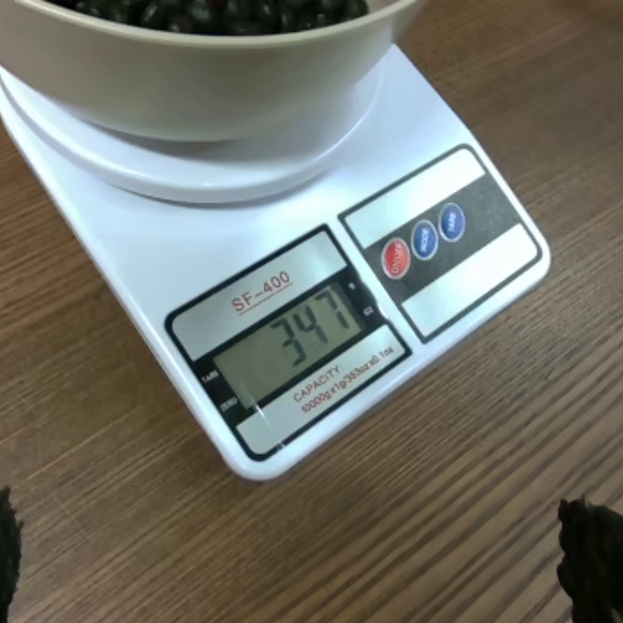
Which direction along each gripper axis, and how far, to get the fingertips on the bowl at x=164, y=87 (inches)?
It needs 1.3 in to the left, 2.4 in up and 3.0 in forward.
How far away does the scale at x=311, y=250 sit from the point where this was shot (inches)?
8.1 in or so.
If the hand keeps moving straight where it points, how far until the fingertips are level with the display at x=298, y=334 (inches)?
That'd be 4.1 in.
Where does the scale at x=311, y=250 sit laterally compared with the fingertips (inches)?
For the scale at x=311, y=250: 0.1 in to the right.
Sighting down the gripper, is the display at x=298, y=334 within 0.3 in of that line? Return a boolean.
false
